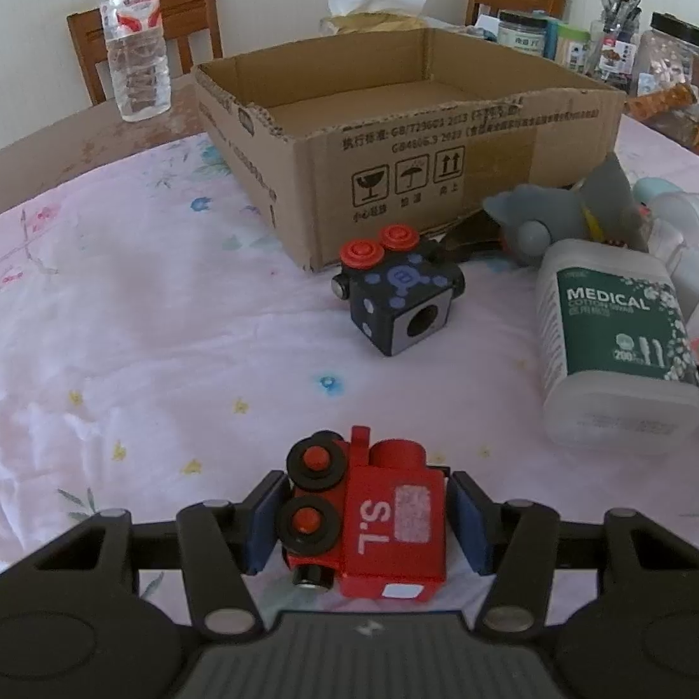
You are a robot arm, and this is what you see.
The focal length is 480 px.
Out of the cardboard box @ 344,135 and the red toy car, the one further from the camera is the cardboard box.
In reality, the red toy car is 4.5cm wide.
